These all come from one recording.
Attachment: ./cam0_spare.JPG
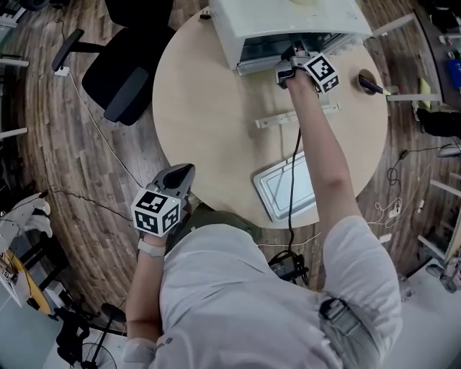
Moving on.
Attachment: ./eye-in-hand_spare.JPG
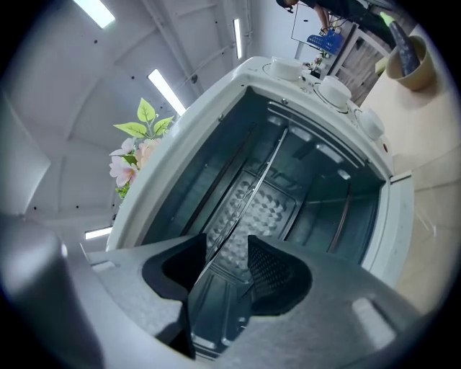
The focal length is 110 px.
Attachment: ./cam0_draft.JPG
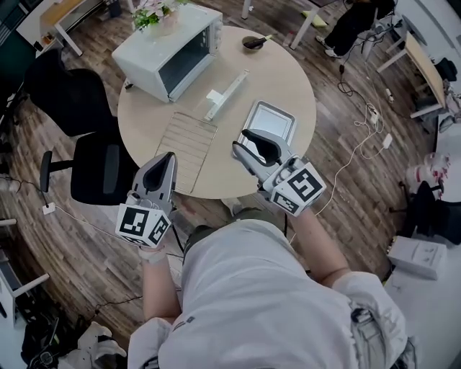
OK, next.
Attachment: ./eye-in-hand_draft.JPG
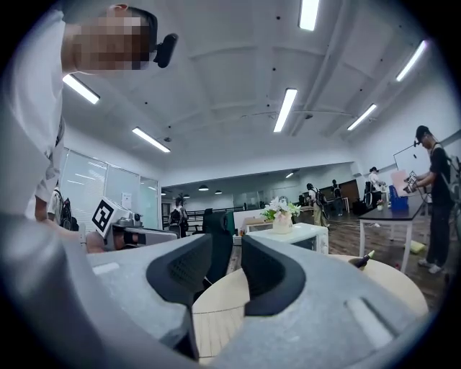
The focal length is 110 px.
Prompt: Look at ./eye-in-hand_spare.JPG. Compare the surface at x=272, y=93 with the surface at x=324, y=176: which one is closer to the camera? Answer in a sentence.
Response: That would be the surface at x=272, y=93.

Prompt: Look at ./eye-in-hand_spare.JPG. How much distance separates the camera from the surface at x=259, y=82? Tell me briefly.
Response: About 9.0 centimetres.

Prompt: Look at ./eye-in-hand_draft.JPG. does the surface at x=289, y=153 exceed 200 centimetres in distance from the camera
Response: yes

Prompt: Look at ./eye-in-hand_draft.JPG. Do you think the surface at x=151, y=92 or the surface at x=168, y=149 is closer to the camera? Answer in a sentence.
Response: I'd say the surface at x=151, y=92.

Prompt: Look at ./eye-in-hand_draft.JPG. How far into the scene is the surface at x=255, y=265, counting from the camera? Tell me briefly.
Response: 7.3 centimetres.

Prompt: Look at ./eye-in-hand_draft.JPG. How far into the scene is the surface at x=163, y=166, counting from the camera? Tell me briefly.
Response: Somewhere near 411.8 centimetres.

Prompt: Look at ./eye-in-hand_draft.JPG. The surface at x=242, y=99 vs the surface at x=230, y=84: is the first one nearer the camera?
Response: no

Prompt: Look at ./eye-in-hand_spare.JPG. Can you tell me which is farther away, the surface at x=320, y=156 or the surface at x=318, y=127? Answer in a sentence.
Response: The surface at x=320, y=156 is more distant.

